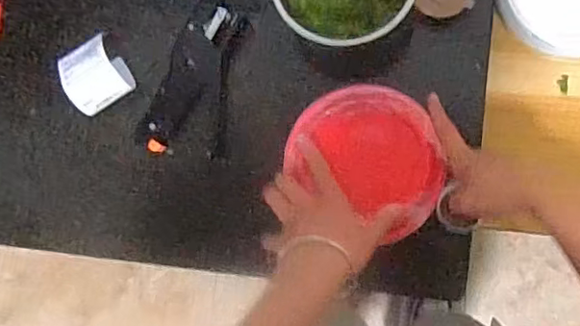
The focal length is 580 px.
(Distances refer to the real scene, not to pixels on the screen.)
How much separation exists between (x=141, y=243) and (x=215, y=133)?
0.471 feet

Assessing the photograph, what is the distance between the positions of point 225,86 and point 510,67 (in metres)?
0.32

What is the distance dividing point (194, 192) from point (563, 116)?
16.46 inches

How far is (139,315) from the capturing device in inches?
56.97

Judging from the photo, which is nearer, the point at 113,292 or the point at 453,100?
the point at 453,100

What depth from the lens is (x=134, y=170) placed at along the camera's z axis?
646mm

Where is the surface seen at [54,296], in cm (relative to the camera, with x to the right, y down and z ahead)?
(-57.1, 32.9, 147.2)

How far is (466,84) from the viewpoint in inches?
23.90

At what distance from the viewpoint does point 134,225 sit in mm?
640

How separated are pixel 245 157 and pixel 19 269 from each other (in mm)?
1062

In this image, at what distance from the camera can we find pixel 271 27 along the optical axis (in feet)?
2.08

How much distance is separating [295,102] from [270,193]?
0.17m

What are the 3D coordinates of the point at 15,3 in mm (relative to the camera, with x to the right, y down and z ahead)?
(-309, -182, 687)

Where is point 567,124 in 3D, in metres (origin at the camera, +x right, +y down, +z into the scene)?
(0.314, -0.043, 0.626)

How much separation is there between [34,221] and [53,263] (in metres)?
0.88

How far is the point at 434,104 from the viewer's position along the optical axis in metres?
0.56

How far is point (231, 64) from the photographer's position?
635 mm

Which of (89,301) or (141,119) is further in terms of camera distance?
(89,301)

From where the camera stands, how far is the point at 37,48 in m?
0.68

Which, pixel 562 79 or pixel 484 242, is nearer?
pixel 562 79

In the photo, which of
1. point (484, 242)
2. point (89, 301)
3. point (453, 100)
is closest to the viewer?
point (453, 100)

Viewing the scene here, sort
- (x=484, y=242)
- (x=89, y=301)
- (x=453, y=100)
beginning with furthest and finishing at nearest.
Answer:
(x=89, y=301), (x=484, y=242), (x=453, y=100)

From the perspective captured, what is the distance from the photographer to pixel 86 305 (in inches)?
57.48
